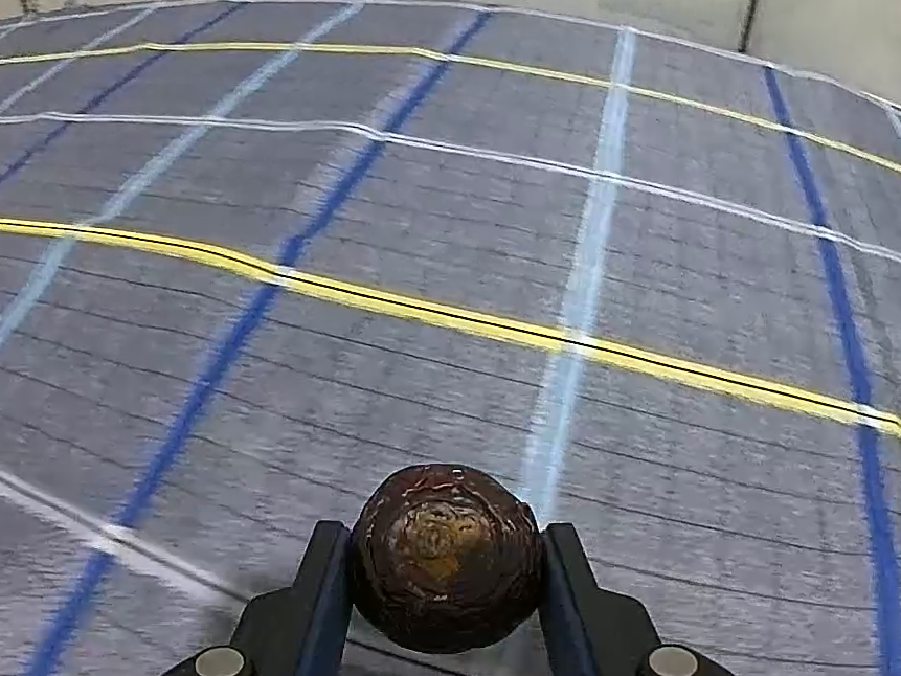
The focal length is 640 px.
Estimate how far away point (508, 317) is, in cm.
20.9
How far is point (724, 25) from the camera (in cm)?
64.1
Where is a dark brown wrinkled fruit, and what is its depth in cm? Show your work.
Location: (449, 551)
Edge pixels: (446, 466), (446, 652)
Span in pixels = 652 - 466 = 186 px
True span ≈ 3.3 cm
Depth = focal length * true span / span in pixels = 640 * 3.3 / 186 = 11.4 cm
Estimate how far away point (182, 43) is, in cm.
39.6
